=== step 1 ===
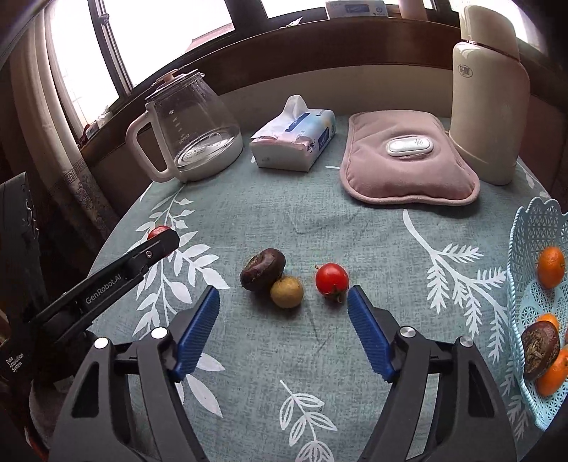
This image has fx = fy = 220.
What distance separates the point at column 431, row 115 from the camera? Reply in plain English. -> About 25 cm from the camera.
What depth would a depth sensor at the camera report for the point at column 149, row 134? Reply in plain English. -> Approximately 53 cm.
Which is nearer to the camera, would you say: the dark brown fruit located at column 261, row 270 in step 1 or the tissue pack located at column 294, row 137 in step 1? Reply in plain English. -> It looks like the dark brown fruit is nearer.
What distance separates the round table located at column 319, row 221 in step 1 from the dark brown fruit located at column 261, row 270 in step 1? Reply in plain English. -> Looks like 8 cm.
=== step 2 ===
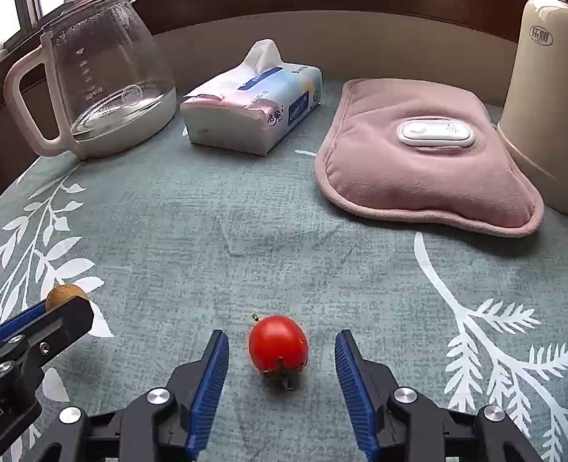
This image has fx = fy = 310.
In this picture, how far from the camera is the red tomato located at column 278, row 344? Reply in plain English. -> Estimated at 12 cm.
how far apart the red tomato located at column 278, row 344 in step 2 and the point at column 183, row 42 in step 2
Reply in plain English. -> ~47 cm
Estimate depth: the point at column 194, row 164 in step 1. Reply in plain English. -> Its depth is about 35 cm.
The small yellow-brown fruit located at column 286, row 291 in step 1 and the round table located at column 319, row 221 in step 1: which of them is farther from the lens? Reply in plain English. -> The round table lies farther out.
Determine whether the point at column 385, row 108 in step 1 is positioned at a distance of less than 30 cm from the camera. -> no
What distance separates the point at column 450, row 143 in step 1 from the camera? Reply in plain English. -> It's roughly 19 cm from the lens.
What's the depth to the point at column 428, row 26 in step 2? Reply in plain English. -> The depth is 33 cm.
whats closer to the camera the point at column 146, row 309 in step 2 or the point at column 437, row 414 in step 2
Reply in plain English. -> The point at column 437, row 414 in step 2, I think.
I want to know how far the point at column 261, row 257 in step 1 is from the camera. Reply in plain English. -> Estimated at 18 cm.
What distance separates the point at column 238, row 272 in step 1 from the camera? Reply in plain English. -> It's 21 cm away.
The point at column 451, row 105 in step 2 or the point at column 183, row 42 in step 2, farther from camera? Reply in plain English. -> The point at column 183, row 42 in step 2 is the farther one.
